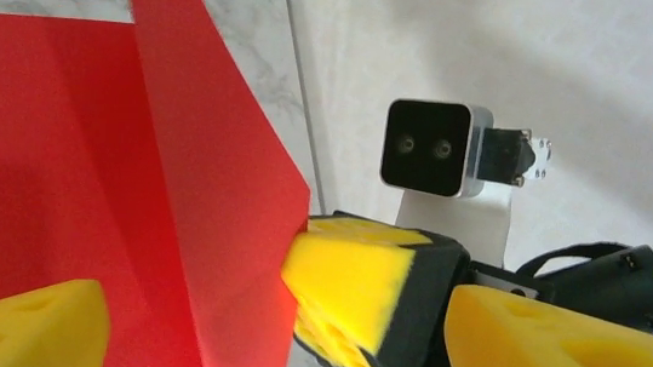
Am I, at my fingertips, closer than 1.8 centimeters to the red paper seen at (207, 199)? No
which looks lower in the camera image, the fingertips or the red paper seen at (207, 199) The fingertips
